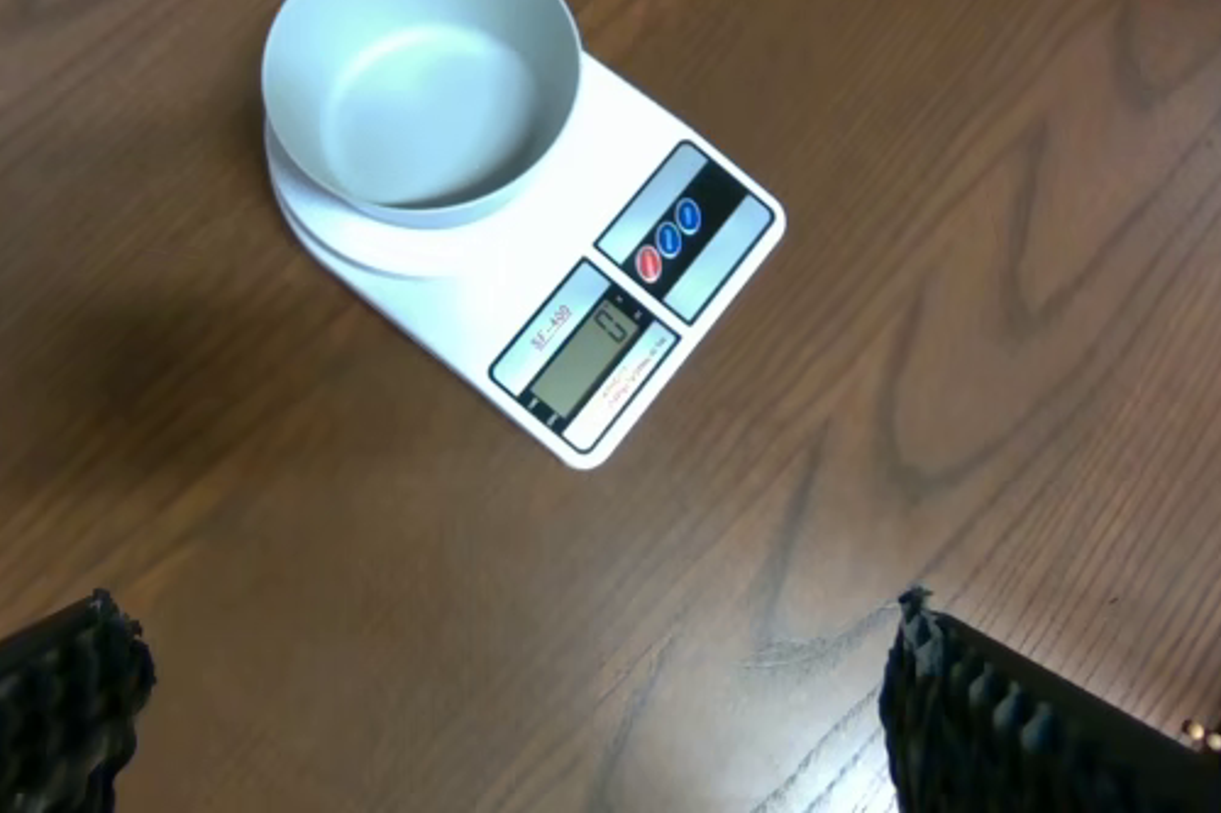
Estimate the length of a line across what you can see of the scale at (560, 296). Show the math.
Physical size ~ 15.3 cm
Opposite edges: (405, 332), (616, 75)
Size in the image = sqrt((616 - 405)**2 + (332 - 75)**2) = 333 px
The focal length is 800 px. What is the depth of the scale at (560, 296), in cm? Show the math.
Depth = focal length * physical size / size in the image = 800 * 15.3 / 333 = 36.8 cm
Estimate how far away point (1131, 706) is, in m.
0.33
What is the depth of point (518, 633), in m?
0.33
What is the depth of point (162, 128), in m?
0.38
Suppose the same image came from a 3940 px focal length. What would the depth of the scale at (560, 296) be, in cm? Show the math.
Depth = focal length * physical size / size in the image = 3940 * 15.3 / 333 = 181.0 cm
